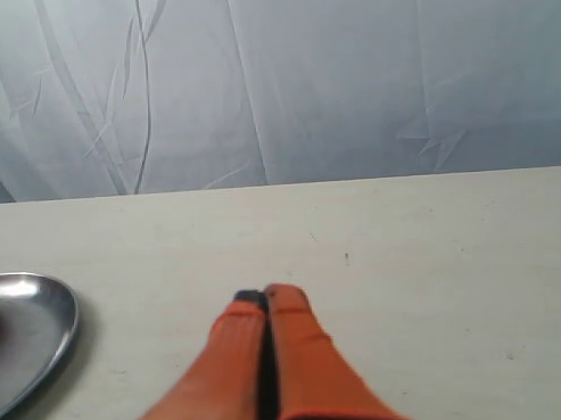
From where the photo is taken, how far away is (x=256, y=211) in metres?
0.68

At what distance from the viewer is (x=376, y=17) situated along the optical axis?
0.70m

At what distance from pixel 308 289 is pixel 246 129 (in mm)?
379

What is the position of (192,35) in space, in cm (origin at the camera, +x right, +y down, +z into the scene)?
(-12.2, -24.3, 77.2)

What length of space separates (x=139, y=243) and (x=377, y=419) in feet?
1.98

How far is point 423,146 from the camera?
0.77 m

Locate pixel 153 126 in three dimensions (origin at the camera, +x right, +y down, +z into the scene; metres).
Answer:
(-0.200, -0.131, 0.873)

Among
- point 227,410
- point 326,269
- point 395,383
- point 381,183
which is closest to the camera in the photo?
point 227,410

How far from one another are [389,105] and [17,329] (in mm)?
516

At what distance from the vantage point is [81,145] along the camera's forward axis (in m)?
0.93

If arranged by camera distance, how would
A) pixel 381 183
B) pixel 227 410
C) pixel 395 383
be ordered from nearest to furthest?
pixel 227 410 < pixel 395 383 < pixel 381 183

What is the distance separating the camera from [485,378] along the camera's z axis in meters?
0.39

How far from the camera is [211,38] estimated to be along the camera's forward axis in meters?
0.77

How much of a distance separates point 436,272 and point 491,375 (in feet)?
0.42

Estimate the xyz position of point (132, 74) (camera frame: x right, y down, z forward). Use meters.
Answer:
(-0.222, -0.203, 0.831)

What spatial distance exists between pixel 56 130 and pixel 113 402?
62.8 centimetres

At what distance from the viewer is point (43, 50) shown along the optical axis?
848 millimetres

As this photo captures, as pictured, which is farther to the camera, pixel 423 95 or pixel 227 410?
pixel 423 95

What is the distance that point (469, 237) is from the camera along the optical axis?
550mm

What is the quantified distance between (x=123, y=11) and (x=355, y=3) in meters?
0.33

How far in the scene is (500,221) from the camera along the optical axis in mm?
567

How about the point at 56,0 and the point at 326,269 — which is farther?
the point at 56,0
